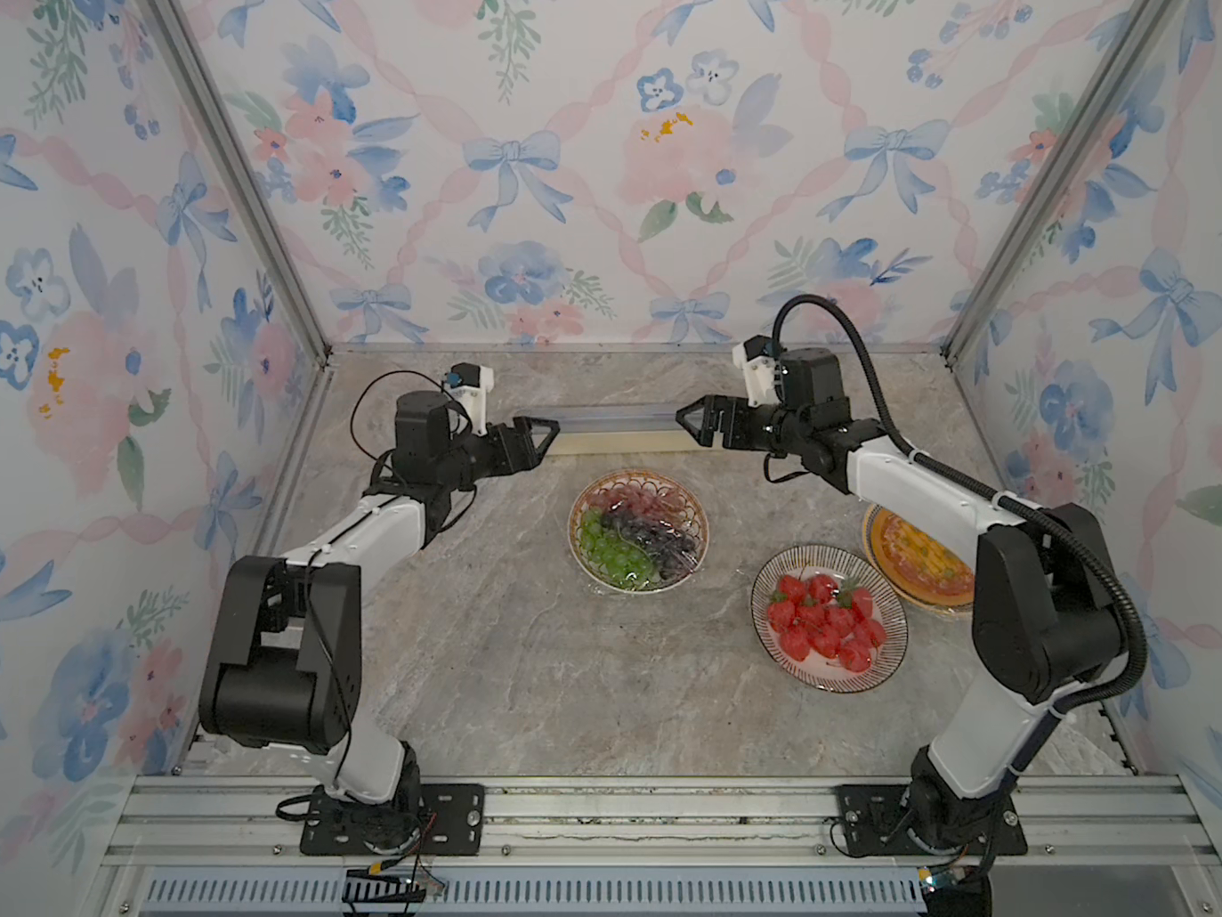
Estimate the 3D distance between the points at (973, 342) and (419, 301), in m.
1.015
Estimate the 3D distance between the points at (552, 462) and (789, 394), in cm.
44.4
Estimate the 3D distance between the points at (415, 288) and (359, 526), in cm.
67.9
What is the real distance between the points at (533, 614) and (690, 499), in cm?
28.3
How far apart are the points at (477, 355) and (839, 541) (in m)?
0.699
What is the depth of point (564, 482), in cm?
105.1
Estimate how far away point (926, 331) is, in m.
1.252
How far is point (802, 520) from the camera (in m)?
1.015
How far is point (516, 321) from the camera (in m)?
1.229
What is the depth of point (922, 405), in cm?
116.3
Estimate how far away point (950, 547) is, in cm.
56.5
